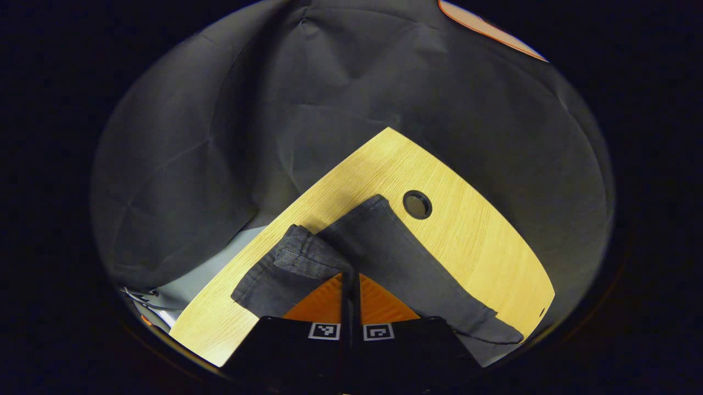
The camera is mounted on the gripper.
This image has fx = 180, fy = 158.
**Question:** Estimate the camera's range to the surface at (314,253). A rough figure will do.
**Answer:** 181 mm

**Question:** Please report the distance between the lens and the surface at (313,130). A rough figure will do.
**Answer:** 512 mm

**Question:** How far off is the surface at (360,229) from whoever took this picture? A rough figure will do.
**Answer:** 243 mm

